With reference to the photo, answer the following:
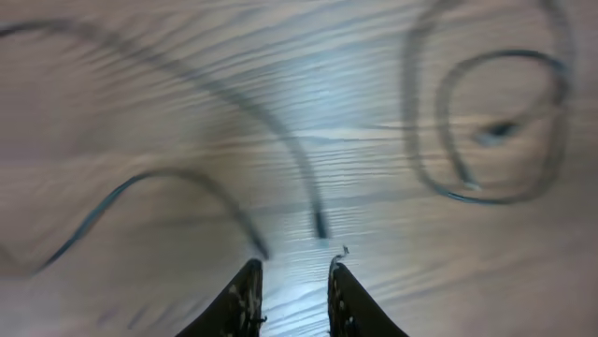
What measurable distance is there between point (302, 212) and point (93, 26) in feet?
0.851

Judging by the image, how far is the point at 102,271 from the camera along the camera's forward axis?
305 millimetres

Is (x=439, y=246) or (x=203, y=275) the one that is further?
(x=439, y=246)

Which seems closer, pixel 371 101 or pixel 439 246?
pixel 371 101

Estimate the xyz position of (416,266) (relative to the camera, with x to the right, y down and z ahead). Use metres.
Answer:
(0.131, 0.109, 0.339)

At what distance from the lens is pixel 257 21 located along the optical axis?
0.284 m

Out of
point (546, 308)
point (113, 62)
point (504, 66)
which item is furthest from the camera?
point (546, 308)

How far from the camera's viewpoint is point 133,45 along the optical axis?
0.276 metres

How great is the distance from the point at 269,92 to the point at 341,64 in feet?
0.248

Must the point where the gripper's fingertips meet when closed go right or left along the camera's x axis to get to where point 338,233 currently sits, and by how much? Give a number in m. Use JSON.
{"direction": "right", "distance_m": 0.043}

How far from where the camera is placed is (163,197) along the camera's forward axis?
300mm

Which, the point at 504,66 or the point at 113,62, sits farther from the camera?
the point at 504,66

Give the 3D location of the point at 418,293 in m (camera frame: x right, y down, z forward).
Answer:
(0.135, 0.142, 0.345)

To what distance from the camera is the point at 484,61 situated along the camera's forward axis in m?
0.310

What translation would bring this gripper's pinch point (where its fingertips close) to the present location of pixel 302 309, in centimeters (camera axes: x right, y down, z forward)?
(0.4, 12.0, 23.8)

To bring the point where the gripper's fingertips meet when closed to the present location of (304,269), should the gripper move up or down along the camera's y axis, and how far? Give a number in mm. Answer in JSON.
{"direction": "down", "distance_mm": 74}

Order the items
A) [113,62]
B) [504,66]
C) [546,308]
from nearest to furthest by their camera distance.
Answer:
1. [113,62]
2. [504,66]
3. [546,308]

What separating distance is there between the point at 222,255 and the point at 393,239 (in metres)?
0.184

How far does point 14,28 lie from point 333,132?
300 millimetres

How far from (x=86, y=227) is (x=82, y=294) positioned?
0.234 ft

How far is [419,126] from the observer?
1.030 feet

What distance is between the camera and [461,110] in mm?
316

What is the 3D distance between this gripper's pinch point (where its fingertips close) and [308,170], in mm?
218

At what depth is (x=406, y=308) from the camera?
1.136ft

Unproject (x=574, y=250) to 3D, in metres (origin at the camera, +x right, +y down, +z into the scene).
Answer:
(0.325, 0.096, 0.356)

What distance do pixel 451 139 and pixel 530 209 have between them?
12.9 centimetres

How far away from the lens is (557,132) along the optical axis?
0.330m
